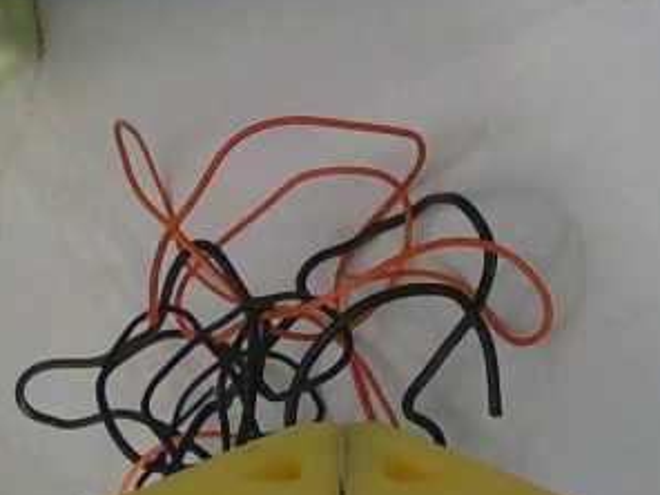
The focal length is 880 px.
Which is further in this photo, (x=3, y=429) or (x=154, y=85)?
(x=3, y=429)

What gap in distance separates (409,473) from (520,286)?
13.3 cm

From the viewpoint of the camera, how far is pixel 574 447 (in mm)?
205

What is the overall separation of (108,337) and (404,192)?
0.124 metres

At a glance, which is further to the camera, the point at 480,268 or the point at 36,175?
the point at 36,175

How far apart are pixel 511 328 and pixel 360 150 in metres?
0.060

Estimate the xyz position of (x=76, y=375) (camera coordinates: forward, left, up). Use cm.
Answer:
(30.4, 8.6, -4.3)

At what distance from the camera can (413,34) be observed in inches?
8.58

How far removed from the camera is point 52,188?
0.304 meters

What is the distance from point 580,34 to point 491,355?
77 mm

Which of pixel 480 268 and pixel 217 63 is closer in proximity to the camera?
pixel 480 268

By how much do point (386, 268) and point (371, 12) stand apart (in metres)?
0.067

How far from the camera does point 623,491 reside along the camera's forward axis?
200mm

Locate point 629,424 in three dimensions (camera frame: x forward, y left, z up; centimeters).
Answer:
(19.7, -6.6, -3.9)

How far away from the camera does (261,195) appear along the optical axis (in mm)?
251

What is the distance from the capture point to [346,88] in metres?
0.231

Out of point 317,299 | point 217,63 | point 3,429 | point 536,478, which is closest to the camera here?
point 536,478

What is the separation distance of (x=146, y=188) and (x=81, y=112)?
4.0cm

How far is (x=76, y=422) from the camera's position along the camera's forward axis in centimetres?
30.5

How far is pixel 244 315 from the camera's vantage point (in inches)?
10.08

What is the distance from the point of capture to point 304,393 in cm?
24.6

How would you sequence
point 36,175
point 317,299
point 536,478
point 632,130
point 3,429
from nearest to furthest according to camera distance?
point 632,130 < point 536,478 < point 317,299 < point 36,175 < point 3,429

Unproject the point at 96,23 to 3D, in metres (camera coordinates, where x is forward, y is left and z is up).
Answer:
(0.284, 0.077, 0.074)
